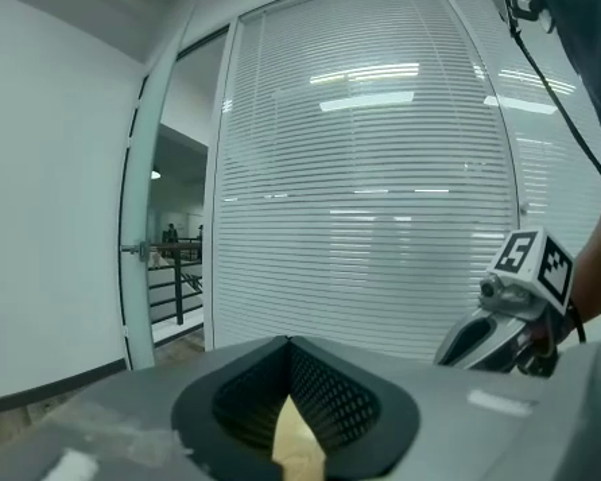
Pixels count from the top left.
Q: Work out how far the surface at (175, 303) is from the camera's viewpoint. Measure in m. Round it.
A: 1.81 m
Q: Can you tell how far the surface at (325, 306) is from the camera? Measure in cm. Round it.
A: 66 cm
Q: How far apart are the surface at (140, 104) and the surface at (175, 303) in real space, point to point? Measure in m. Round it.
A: 1.82 m
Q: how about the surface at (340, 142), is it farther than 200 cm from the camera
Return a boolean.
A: false
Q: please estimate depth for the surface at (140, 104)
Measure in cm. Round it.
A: 99 cm
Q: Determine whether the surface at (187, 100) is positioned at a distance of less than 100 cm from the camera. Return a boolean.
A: false
